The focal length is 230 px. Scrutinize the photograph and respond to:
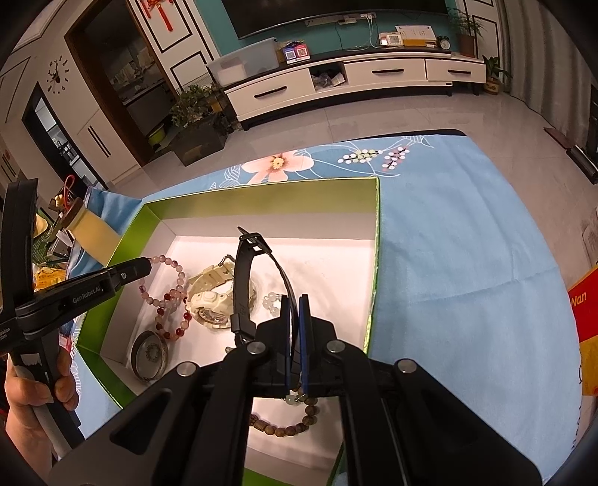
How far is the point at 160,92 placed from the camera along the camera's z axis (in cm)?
244.3

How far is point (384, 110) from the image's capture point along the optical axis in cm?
125.1

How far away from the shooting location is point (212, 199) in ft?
0.684

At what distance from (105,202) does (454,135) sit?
64.7 cm

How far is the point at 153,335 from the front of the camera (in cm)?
20.9

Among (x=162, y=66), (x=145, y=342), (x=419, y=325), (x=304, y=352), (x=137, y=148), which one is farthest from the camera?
(x=137, y=148)

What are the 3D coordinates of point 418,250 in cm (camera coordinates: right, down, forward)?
(11.0, 0.6, 18.5)

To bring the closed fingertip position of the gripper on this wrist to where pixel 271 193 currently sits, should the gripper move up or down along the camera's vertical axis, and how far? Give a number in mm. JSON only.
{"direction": "up", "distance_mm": 77}

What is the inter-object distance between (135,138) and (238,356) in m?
2.903

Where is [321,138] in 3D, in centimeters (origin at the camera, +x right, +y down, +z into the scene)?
(14.7, -59.9, 121.9)

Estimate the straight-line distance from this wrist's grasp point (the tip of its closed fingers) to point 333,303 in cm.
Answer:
6.0

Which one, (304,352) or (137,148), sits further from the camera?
(137,148)

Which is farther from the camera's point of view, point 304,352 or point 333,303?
point 333,303

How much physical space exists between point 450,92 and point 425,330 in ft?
6.434

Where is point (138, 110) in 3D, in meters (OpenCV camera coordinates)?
(-2.016, -1.696, 2.064)

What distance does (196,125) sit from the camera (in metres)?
1.459

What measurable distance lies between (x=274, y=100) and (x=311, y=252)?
1.553 m

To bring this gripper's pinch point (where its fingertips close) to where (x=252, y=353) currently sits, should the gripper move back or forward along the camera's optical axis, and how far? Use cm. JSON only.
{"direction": "back", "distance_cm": 5.4}

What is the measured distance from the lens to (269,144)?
135.0cm

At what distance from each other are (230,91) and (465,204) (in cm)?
162.8

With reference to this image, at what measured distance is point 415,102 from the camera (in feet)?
4.072

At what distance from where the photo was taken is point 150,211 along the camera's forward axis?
10.07 inches

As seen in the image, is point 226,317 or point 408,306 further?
point 226,317

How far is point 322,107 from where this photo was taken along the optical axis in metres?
1.475

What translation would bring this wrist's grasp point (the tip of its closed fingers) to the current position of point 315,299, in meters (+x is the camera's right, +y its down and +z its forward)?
(0.016, 0.010, 0.058)

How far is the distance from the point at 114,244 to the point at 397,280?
0.450 meters

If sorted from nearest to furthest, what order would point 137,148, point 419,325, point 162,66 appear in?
point 419,325
point 162,66
point 137,148
